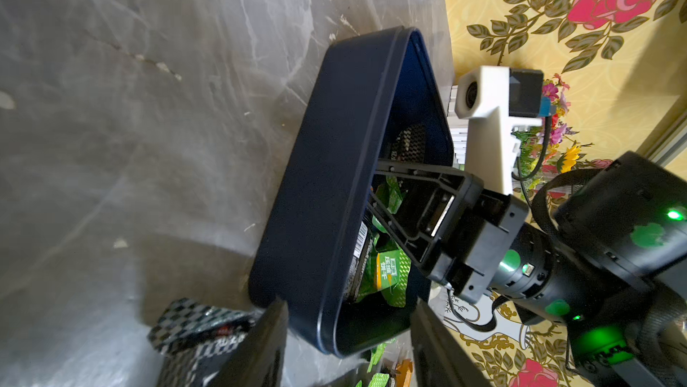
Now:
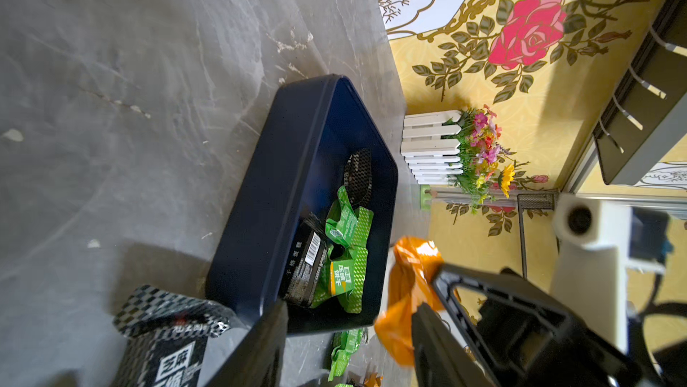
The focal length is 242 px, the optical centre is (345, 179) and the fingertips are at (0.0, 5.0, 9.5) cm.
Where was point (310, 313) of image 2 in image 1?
[354, 309]
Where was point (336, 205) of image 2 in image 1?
[384, 189]
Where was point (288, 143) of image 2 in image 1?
[346, 116]
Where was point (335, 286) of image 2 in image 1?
[380, 279]
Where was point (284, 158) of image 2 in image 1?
[341, 136]
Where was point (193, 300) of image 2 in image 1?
[239, 313]
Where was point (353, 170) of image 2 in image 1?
[402, 150]
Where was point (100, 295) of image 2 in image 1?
[131, 303]
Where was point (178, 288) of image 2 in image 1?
[219, 289]
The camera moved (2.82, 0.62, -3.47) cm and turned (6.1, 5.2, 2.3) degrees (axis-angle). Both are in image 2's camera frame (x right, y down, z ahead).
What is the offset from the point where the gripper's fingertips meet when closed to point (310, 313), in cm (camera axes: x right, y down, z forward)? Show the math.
Same point in image 1: (354, 309)
Lens distortion: small
With the camera's turn undone = (354, 309) rotated by (-6.1, -5.2, -2.3) degrees = (338, 344)
Disparity in y = 344 − 313 = 31 px
Pixels from centre = 344 − 179 = 165 px
Depth = (focal length × move down − pixels from centre × move ahead) ÷ disparity = (242 × 0.62 − 165 × (-3.47)) ÷ 31 = (150.04 − (-572.55)) ÷ 31 = 722.59 ÷ 31 = 23.3 cm
Right of the camera ≈ -3.4 cm
Down from the camera ≈ 12.2 cm
Offset = (right, down, depth) − fingertips = (-3.4, 12.2, 23.3) − (0.0, 5.0, 9.5) = (-3.4, 7.2, 13.8) cm
Between the fingers? no
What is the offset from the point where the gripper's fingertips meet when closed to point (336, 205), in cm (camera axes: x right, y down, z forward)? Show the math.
Same point in image 1: (384, 189)
Lens distortion: small
With the camera's turn undone = (384, 189) rotated by (-6.1, -5.2, -2.3) degrees = (363, 214)
Disparity in x = 363 − 336 = 27 px
Pixels from centre = 363 − 345 = 18 px
Depth = (focal length × move right − pixels from centre × move ahead) ÷ disparity = (242 × 2.82 − 18 × (-3.47)) ÷ 27 = (682.44 − (-62.46)) ÷ 27 = 744.9 ÷ 27 = 27.6 cm
Right of the camera ≈ -0.9 cm
Down from the camera ≈ 2.8 cm
Offset = (right, down, depth) − fingertips = (-0.9, 2.8, 27.6) − (0.0, 5.0, 9.5) = (-0.9, -2.2, 18.1) cm
Between the fingers? no
